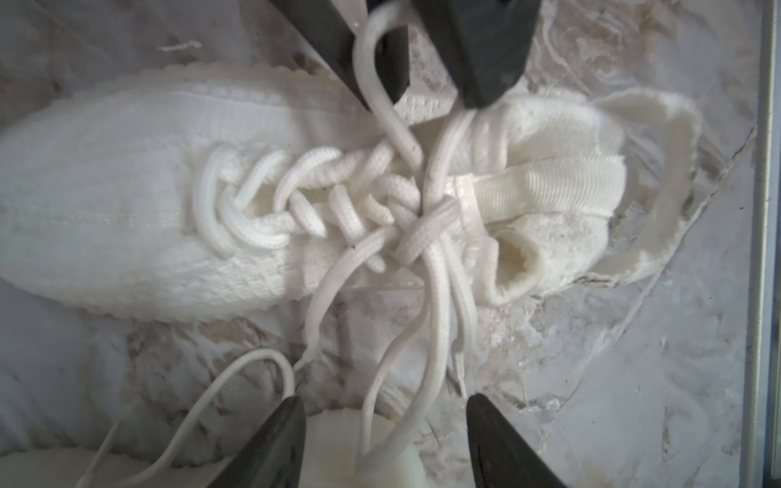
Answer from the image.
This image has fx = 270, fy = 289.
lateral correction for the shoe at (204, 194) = left
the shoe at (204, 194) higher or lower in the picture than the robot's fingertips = higher
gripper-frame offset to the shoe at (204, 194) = left 52 mm, up 67 mm, forward 15 mm
